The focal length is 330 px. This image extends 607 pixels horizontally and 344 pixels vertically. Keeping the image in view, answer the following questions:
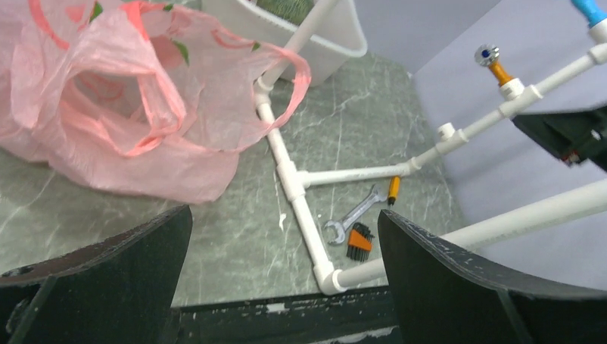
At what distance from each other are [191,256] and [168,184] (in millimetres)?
139

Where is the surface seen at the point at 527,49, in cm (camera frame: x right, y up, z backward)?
(59.4, 32.5, -87.3)

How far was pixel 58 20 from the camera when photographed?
0.326 meters

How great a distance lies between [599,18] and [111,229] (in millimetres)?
794

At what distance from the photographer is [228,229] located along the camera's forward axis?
0.492 meters

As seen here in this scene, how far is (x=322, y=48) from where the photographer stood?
623 millimetres

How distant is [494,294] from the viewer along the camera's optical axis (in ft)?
0.204

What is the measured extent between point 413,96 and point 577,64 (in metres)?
0.536

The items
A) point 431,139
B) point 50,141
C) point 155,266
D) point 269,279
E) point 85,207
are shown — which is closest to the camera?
point 155,266

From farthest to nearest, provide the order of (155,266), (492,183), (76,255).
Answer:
(492,183), (155,266), (76,255)

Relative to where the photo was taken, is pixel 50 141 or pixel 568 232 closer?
pixel 50 141

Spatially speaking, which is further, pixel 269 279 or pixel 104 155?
pixel 269 279

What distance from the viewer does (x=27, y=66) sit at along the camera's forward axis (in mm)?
284

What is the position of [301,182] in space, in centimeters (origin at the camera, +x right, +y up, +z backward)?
(-0.4, -1.9, -57.7)

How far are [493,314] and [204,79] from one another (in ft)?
1.787

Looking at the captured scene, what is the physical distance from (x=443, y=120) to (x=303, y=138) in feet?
1.931

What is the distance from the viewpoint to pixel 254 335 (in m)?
0.440

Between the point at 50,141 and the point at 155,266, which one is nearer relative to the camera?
the point at 155,266

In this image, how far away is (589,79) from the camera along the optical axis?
75.9 cm

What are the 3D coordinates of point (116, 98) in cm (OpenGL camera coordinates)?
(-28.3, 11.1, -48.6)

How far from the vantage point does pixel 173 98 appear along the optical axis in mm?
275

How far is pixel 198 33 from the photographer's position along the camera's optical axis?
1.526ft

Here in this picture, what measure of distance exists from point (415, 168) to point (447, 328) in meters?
0.748
